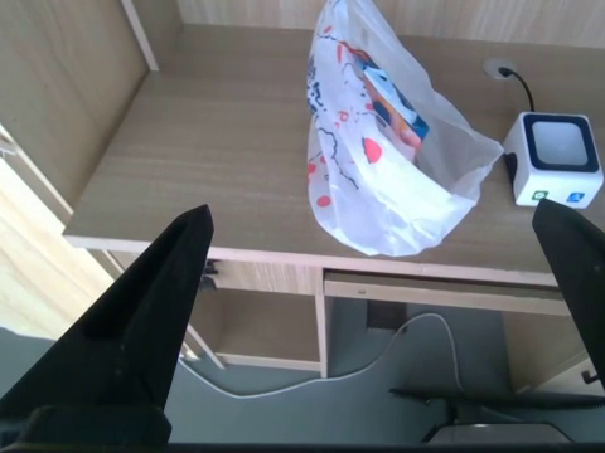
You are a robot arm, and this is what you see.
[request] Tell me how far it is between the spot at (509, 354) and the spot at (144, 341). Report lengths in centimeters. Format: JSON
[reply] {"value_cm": 119.9}
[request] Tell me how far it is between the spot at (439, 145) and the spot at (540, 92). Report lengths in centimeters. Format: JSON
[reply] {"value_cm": 24.0}
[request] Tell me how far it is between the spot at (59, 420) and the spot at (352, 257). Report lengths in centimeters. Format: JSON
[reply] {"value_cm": 42.9}
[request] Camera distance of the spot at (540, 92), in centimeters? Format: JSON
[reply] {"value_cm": 65.5}
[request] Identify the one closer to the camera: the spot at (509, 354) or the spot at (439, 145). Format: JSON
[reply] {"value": "spot at (439, 145)"}
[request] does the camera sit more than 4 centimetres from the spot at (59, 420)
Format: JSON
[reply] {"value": true}
